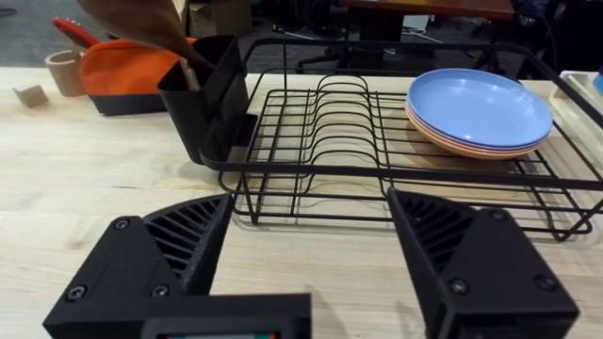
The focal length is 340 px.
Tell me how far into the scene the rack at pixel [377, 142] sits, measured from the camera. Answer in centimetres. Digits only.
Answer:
48.2
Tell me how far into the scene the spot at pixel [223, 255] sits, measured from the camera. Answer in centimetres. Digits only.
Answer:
34.1
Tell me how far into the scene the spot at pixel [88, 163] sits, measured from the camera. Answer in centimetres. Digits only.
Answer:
45.1
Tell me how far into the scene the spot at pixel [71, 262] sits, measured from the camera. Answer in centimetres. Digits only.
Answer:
33.6
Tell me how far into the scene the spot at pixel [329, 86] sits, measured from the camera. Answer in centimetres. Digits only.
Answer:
60.3
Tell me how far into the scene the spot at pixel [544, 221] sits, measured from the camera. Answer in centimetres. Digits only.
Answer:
37.2
